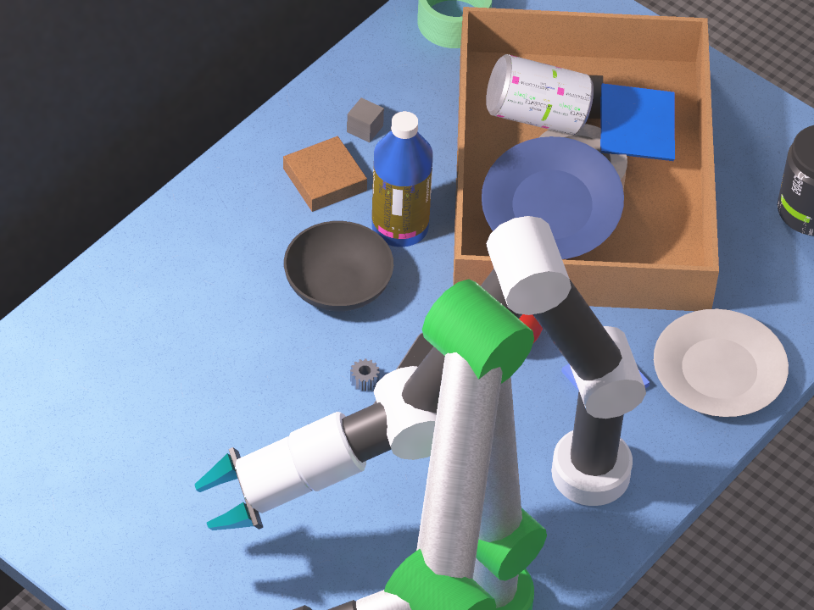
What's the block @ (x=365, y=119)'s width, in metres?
The block @ (x=365, y=119): about 0.04 m.
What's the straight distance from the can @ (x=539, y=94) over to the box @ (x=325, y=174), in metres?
Somewhere around 0.27 m.
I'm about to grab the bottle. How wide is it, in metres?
About 0.07 m.
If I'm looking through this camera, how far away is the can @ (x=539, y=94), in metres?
Approximately 3.21 m.
